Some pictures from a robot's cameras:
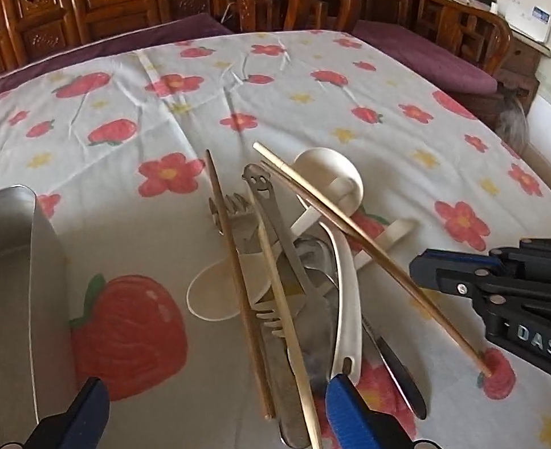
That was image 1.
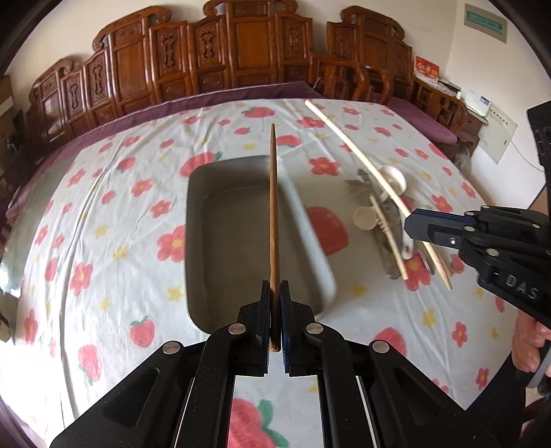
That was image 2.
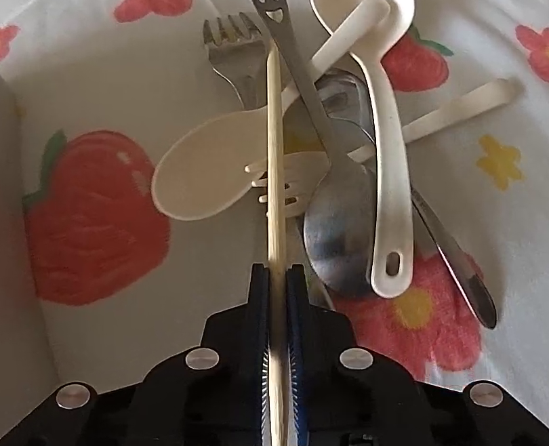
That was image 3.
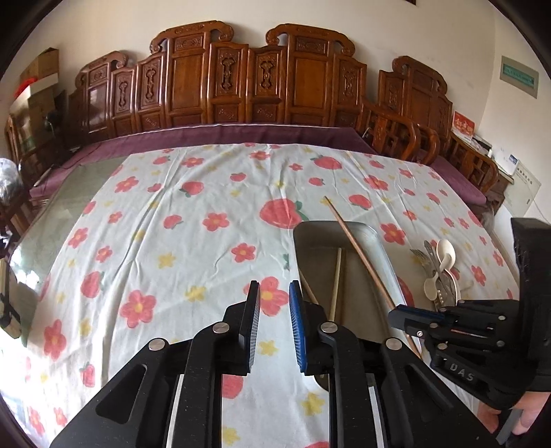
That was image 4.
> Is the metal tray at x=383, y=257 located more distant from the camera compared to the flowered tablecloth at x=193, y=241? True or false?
False
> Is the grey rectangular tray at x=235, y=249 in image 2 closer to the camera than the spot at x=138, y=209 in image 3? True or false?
False
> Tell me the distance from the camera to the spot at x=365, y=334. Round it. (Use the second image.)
7 inches
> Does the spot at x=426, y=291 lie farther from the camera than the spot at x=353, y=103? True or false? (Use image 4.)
False
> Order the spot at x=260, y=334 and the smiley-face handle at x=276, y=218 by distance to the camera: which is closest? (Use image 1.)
The spot at x=260, y=334
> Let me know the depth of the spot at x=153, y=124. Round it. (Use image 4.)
40 inches
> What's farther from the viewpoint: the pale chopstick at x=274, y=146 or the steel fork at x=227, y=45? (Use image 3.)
The steel fork
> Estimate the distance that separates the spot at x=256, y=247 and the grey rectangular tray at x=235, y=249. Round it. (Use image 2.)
1 inch
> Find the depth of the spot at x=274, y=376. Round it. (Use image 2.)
7 inches
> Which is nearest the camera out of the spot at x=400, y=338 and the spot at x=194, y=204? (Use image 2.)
The spot at x=400, y=338
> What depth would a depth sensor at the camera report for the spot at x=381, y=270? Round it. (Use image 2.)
9 inches
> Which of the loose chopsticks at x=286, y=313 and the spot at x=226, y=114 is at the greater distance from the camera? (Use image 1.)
The spot at x=226, y=114
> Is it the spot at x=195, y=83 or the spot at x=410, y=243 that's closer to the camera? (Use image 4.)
The spot at x=410, y=243
